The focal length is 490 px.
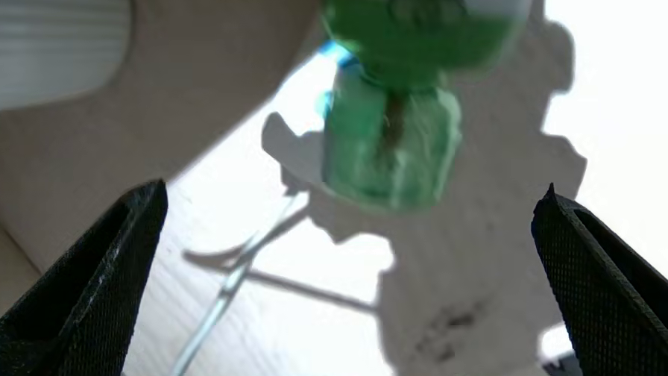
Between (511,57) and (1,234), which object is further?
(1,234)

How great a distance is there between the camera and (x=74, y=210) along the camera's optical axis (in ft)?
0.968

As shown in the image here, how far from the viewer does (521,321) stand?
25.8cm

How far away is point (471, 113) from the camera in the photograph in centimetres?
23.4

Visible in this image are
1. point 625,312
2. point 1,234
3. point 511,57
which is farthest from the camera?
point 1,234

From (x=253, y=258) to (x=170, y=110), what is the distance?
0.310ft

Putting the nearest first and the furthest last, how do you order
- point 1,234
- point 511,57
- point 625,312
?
point 625,312 < point 511,57 < point 1,234

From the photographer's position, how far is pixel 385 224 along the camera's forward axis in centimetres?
25.6

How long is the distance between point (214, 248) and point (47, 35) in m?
0.137

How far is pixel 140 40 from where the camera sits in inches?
10.03

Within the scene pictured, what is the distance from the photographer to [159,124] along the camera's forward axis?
0.267 meters

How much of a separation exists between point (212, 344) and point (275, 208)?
10.4cm

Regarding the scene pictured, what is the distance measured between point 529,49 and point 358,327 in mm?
168

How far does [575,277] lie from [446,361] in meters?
0.188

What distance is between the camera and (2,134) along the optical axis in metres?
0.290

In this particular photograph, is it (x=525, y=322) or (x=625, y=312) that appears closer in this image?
(x=625, y=312)

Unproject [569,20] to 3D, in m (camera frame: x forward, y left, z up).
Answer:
(0.217, -0.101, 0.071)

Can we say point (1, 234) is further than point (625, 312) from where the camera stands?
Yes

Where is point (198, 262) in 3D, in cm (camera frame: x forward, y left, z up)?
(28.7, 8.2, -4.5)

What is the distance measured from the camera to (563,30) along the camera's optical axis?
219 mm

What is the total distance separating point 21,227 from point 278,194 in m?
0.181

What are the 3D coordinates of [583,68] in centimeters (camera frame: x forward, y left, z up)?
(22.1, -10.9, 5.2)

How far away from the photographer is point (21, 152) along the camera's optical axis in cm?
29.1
